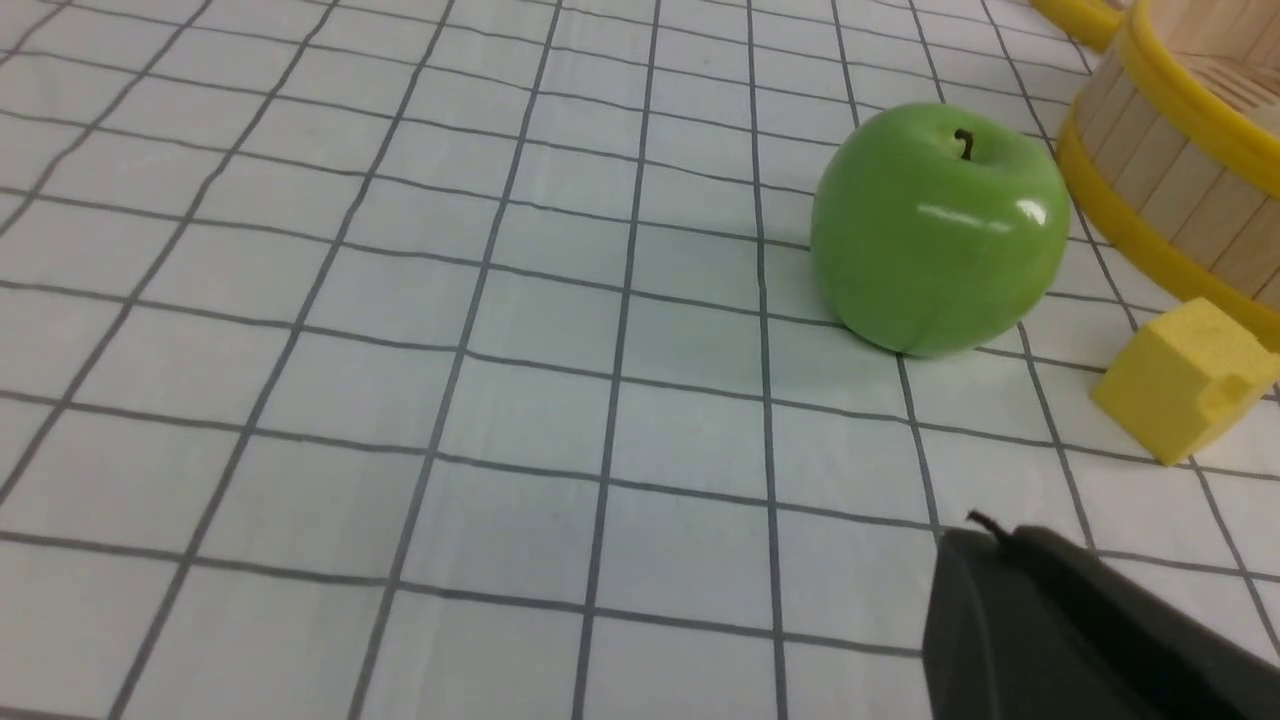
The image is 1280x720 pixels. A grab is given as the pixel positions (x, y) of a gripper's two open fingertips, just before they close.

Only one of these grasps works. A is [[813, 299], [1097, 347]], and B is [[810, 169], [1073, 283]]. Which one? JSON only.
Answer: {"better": "B", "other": "misses"}

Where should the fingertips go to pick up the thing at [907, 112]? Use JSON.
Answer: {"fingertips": [[812, 168], [1068, 292]]}

